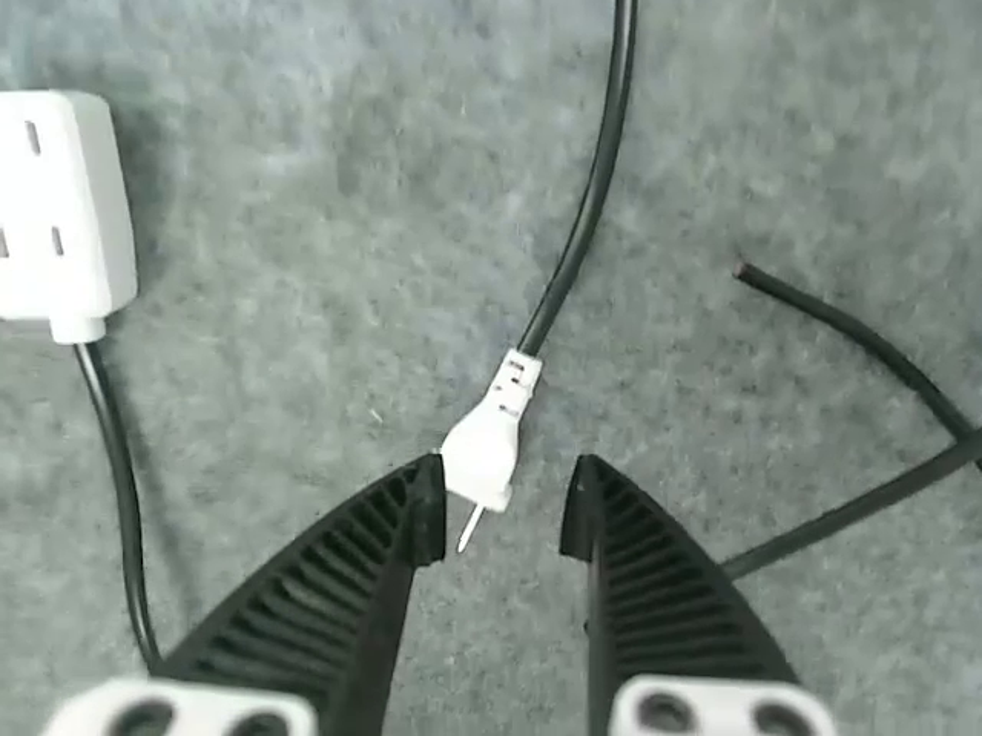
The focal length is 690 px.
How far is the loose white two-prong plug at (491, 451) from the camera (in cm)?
18.4
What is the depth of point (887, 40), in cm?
17.1
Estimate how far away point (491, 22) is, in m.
0.167
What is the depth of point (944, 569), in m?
0.201
